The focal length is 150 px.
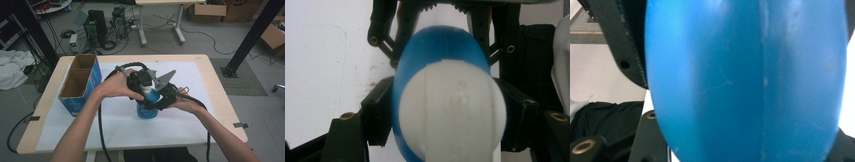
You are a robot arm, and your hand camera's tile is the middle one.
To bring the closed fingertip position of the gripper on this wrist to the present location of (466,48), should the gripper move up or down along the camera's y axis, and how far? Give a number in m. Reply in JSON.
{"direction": "up", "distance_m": 0.026}

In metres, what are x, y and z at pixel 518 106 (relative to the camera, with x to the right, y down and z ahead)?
(0.043, 0.012, 0.070)

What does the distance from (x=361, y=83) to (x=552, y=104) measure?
0.443 meters

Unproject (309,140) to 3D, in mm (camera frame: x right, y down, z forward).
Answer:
(-218, 109, 266)

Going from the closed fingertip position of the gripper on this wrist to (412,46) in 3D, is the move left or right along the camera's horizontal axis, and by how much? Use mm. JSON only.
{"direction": "left", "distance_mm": 19}

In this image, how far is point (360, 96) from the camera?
275mm

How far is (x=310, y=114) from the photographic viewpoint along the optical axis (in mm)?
272

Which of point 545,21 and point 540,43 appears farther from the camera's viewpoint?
point 545,21

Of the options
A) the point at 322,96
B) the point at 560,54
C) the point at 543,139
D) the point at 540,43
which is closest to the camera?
the point at 543,139

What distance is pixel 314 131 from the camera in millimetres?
268

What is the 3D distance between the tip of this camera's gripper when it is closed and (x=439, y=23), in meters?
0.216

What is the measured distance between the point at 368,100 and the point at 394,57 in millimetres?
47

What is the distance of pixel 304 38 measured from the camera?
290mm

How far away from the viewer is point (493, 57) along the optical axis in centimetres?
10.9

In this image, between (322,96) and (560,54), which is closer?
(322,96)

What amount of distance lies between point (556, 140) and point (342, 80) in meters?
0.310

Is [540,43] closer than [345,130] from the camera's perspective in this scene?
No

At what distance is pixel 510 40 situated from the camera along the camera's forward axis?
9.6cm

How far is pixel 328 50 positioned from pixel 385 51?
0.791 feet

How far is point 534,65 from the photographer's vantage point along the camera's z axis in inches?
14.85

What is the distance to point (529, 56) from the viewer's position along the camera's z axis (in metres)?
0.384

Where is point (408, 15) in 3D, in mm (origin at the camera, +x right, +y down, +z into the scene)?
(-13, -42, 95)

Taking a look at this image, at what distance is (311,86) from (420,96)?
0.310 metres

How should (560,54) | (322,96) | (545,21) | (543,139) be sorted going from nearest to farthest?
(543,139), (322,96), (560,54), (545,21)

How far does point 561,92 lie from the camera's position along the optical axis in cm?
32.8

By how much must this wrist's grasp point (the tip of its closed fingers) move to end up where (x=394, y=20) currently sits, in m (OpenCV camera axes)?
(-0.077, -0.129, 0.179)

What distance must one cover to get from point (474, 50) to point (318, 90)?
1.003 feet
